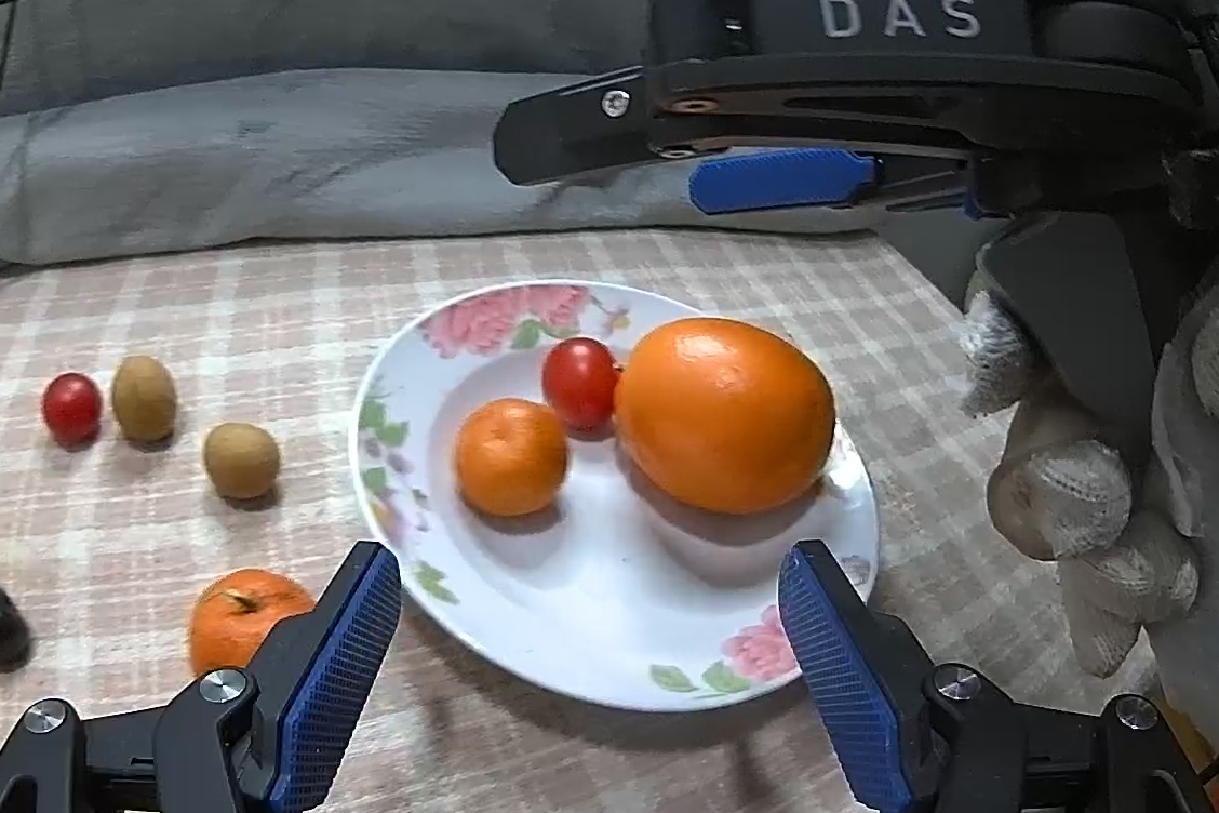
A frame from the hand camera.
- the large orange near (725, 416), width
Measure in centimetres.
- 7.2cm.
- Give me the direct distance from the large orange near (725, 416) to the flowered white bowl near (624, 597). Measure in centimetres.
- 6.4cm.
